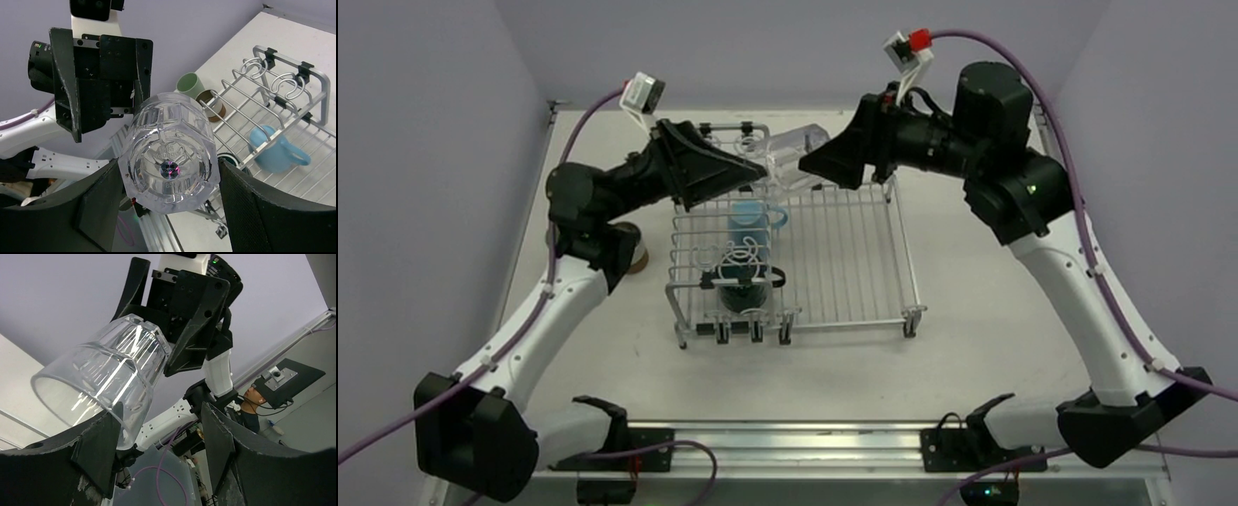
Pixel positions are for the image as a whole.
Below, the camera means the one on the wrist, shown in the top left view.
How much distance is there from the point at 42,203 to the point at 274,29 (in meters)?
0.837

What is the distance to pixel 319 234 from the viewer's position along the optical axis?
0.134ft

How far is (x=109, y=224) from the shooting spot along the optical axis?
90 mm

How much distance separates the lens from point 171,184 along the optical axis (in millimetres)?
139

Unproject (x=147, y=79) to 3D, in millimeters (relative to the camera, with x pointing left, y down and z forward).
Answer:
(29, -57, 238)

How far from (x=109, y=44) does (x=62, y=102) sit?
0.265 feet

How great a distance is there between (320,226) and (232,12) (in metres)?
0.886

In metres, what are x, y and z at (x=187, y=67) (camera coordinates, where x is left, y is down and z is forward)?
(-0.063, -0.248, 0.837)

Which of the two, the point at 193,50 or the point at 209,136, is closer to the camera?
the point at 209,136

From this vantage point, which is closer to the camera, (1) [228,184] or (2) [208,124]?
(1) [228,184]

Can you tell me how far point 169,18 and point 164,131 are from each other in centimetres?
67.4

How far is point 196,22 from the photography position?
73.3 cm

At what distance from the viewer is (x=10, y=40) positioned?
0.551 m

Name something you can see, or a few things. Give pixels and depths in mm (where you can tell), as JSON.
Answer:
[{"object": "light-blue mug", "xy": [273, 149], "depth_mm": 391}, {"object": "clear glass", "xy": [168, 152]}, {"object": "pale green cup", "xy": [189, 84], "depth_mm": 700}, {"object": "brown cup", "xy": [216, 110]}]

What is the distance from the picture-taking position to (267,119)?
57.2 centimetres

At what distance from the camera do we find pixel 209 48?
32.46 inches

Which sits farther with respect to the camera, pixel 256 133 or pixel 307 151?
pixel 307 151

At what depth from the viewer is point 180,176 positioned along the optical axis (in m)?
0.137
